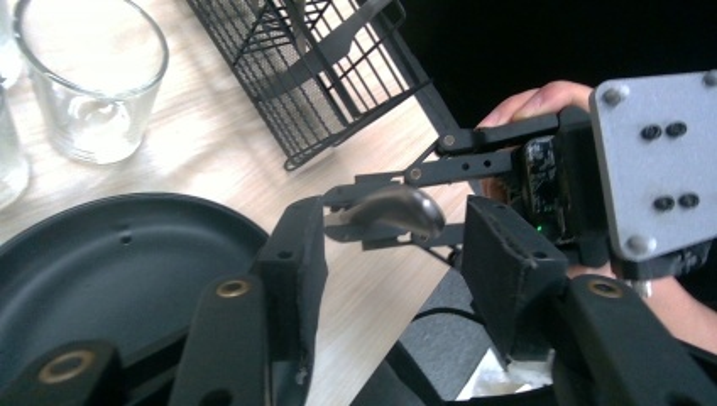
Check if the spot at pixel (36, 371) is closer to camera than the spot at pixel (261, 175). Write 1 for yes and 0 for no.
1
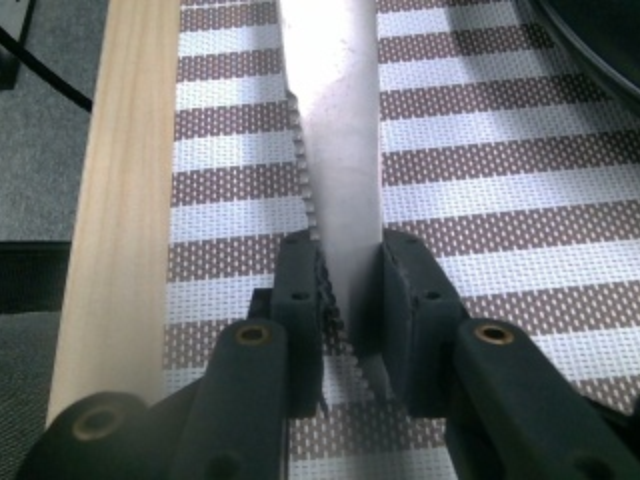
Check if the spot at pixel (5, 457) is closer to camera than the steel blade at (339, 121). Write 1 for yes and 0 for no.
0
